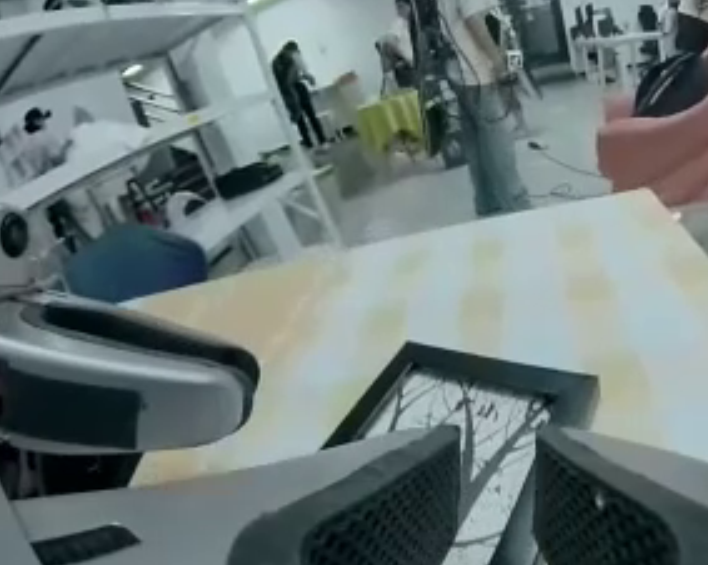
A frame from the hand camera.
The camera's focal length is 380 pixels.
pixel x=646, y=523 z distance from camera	0.06 metres
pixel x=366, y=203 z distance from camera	3.31 metres
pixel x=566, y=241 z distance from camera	0.26 metres
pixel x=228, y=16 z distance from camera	1.58 metres
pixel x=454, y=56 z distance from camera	1.52 metres
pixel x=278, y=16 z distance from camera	4.75 metres
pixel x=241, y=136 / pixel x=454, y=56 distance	1.26 metres
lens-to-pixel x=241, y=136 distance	2.14 metres
